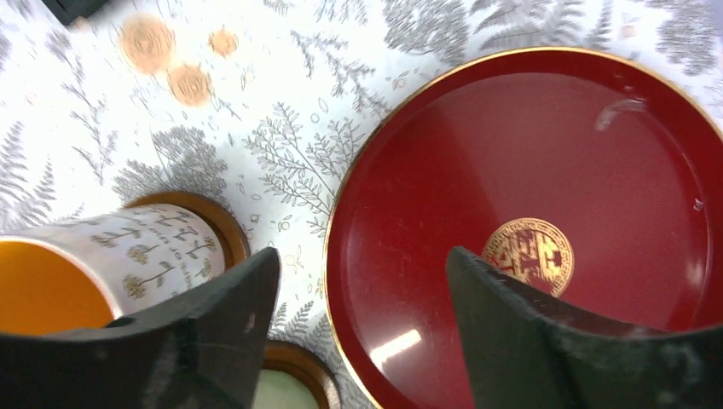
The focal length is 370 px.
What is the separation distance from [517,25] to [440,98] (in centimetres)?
7.6

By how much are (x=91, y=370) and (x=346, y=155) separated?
0.231 m

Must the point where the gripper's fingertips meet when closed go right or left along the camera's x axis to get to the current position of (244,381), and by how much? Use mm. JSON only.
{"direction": "left", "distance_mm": 35}

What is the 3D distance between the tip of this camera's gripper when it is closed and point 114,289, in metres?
0.106

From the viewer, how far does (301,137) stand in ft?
0.881

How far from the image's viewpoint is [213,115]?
0.875ft

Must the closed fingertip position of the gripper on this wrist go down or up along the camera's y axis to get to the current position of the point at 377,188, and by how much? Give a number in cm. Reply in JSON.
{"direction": "up", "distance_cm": 3.3}

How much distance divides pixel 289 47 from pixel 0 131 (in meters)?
0.221

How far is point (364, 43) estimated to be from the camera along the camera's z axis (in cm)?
26.1

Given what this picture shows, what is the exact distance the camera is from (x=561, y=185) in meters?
0.268

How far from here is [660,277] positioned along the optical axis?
0.906ft

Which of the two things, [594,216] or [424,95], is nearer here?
[424,95]

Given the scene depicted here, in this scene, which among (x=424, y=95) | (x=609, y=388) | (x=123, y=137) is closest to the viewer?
(x=609, y=388)

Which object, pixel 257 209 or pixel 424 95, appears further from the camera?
pixel 257 209

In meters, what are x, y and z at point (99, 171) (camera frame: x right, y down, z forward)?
(-0.198, -0.028, 0.271)

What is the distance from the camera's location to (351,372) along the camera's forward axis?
265 millimetres

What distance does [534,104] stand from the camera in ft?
0.854

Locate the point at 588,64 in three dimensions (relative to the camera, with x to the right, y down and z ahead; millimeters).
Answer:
(152, -98, 248)

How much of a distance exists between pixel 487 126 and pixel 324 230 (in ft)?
0.459

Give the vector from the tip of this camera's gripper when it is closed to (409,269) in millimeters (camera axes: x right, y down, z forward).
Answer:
(34, 27, 127)

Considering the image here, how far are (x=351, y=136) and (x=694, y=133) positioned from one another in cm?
23.7

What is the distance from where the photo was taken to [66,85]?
26.4 centimetres

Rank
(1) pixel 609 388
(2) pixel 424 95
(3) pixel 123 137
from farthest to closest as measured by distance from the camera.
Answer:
(3) pixel 123 137, (2) pixel 424 95, (1) pixel 609 388

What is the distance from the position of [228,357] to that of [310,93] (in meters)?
0.209

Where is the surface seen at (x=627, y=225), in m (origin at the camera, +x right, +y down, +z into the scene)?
(0.195, 0.012, 0.272)

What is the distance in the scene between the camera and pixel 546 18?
0.258 metres

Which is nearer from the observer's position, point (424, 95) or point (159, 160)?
point (424, 95)
